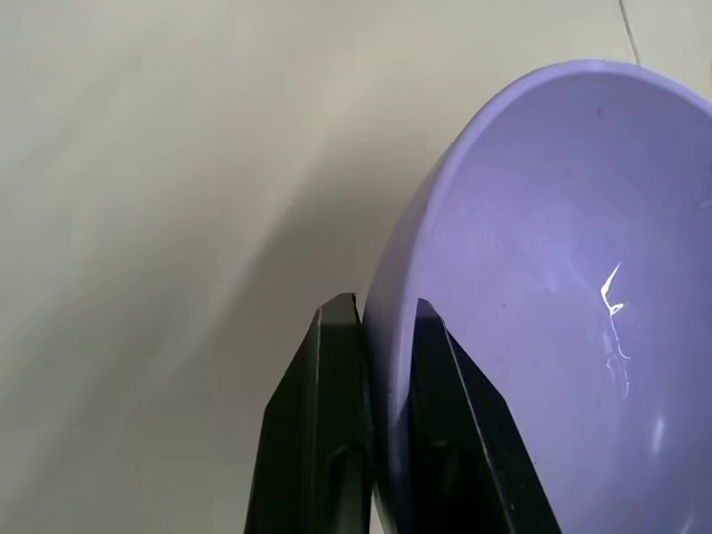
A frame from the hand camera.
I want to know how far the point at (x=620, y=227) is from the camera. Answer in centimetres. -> 13.8 cm
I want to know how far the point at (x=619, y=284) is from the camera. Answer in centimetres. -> 14.5 cm
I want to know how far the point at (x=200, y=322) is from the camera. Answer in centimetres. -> 14.2 cm
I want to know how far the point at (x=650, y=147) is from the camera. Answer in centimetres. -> 11.5 cm
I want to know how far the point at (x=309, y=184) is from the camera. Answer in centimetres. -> 16.8 cm
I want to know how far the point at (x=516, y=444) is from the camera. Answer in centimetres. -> 6.0 cm
